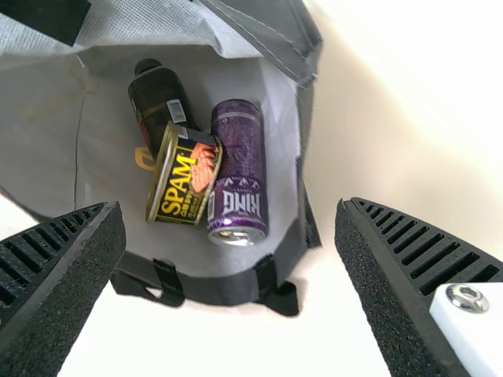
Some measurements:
> Is the SPAM tin @ (189, 159)'s width under 8 cm? Write 1 for yes and 0 for no.
1
> Between the purple can @ (238, 217) and the SPAM tin @ (189, 159), what's the distance (cm)?
7.0
> Work out how long the SPAM tin @ (189, 159) is. (in cm)
9.3
